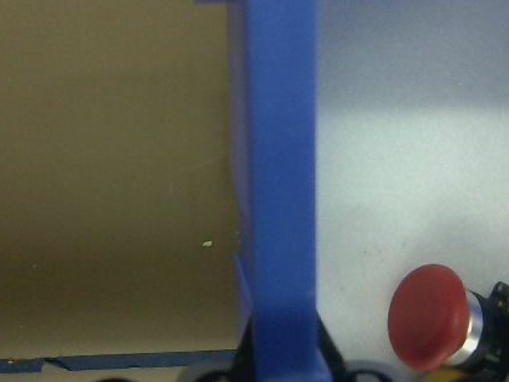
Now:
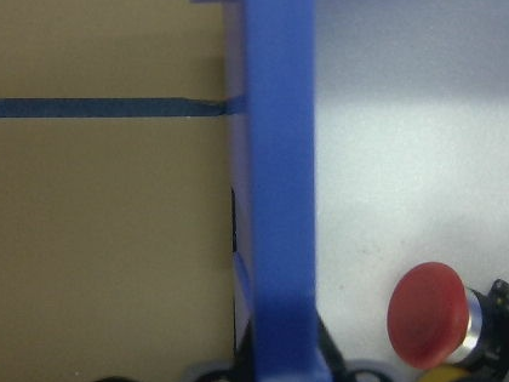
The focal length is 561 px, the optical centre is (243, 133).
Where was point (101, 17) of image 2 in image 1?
out of view
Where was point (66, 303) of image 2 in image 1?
out of view
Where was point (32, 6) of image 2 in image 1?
out of view
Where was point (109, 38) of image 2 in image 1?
out of view
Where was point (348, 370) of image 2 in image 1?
on the gripper
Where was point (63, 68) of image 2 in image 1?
out of view
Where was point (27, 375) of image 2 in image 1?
out of view
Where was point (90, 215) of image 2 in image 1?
out of view
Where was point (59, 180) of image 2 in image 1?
out of view
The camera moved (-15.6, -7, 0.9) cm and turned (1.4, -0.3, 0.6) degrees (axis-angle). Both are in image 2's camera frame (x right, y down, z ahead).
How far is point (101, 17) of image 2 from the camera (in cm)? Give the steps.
Match in image 1: out of view, so can't triangulate
Estimated depth ≈ 28.5 cm
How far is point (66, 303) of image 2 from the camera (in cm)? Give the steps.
Match in image 1: out of view, so can't triangulate
Estimated depth ≈ 30.4 cm
